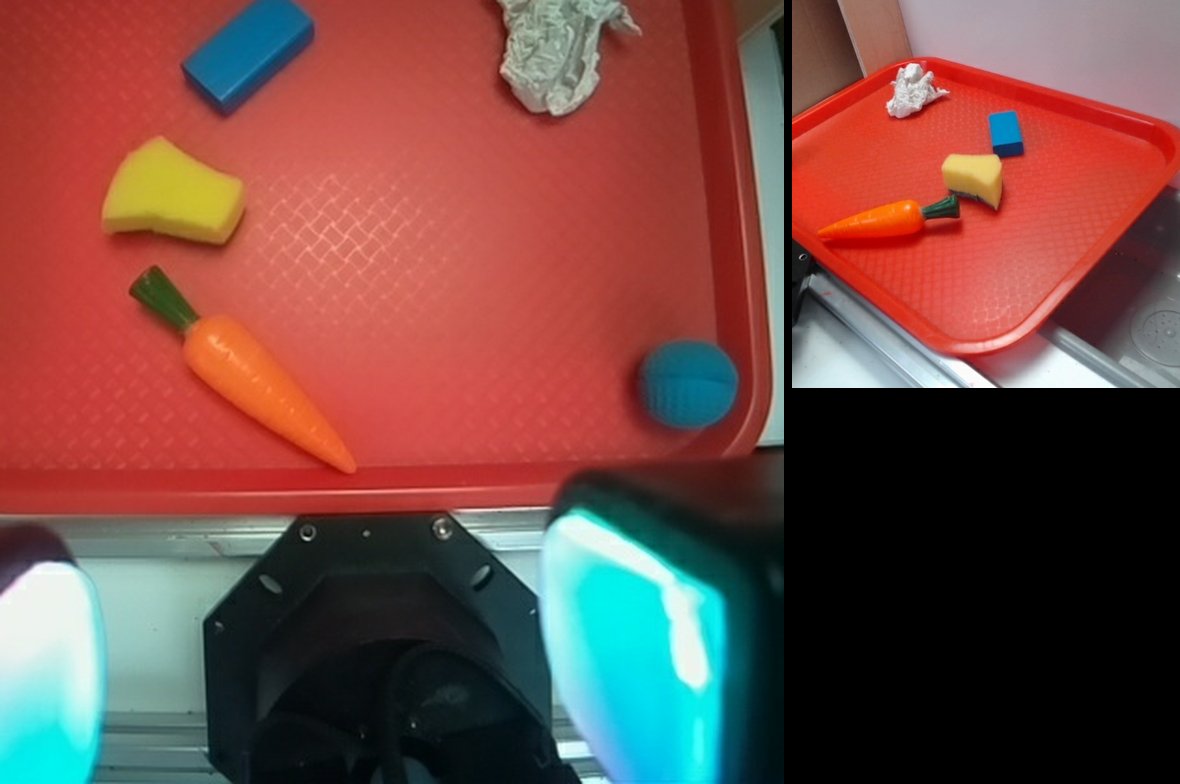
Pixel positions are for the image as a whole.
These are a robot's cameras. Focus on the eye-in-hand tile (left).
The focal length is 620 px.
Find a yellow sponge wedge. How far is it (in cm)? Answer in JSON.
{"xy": [171, 195], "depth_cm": 26.6}
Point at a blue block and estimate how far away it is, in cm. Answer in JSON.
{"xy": [250, 47], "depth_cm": 29.1}
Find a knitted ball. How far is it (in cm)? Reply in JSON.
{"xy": [689, 384], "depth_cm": 25.8}
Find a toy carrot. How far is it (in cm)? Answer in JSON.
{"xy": [250, 373], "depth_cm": 26.4}
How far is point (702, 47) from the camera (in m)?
0.305
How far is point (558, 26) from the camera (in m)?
0.282
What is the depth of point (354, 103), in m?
0.302
